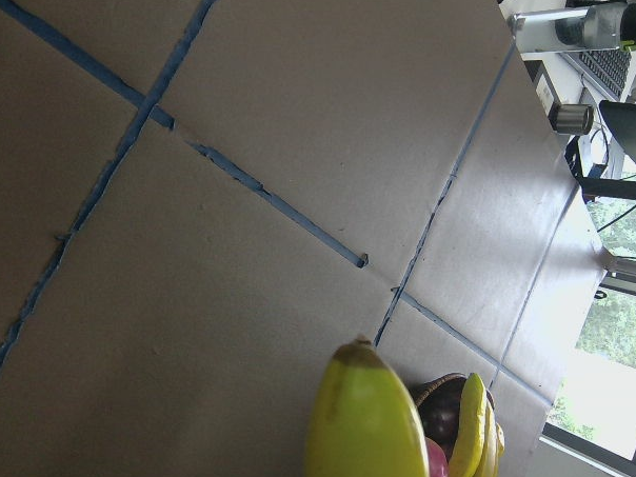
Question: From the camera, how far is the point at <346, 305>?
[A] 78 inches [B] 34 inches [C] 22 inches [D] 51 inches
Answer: [C]

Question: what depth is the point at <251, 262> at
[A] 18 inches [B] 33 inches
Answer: [A]

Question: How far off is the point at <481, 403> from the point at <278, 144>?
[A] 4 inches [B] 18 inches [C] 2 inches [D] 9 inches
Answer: [B]

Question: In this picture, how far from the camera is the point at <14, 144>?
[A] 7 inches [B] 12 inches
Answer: [B]

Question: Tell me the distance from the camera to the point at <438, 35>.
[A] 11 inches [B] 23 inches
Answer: [B]

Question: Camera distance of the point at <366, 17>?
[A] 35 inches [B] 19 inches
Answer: [B]

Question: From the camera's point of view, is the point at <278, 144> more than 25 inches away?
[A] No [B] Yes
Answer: [A]

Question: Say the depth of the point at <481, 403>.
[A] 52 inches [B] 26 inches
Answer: [B]

